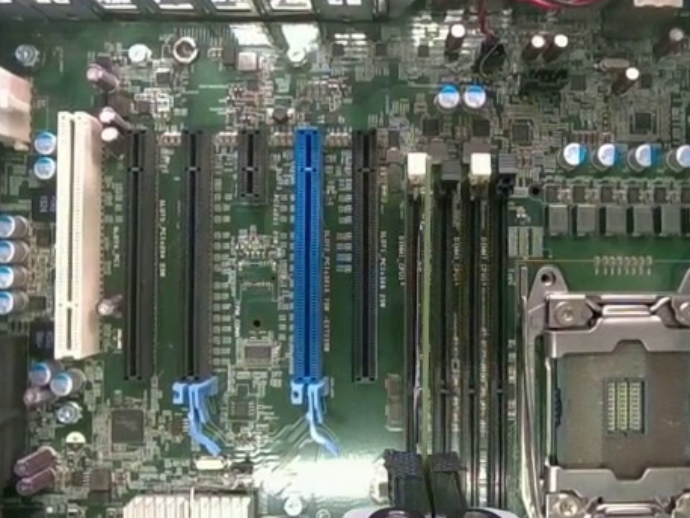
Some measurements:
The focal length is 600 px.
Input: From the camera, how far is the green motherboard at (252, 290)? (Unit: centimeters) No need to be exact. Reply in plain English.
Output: The camera is 22 centimetres from the green motherboard at (252, 290).
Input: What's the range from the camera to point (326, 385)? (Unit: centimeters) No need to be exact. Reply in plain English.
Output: Roughly 22 centimetres.
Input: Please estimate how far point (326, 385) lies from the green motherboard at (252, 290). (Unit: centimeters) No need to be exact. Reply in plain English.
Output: About 4 centimetres.
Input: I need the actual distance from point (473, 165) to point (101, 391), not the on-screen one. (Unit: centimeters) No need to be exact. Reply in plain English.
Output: Roughly 16 centimetres in a straight line.
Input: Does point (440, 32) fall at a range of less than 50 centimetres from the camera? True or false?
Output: true
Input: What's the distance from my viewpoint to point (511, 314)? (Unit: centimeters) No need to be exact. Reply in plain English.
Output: Maybe 21 centimetres.
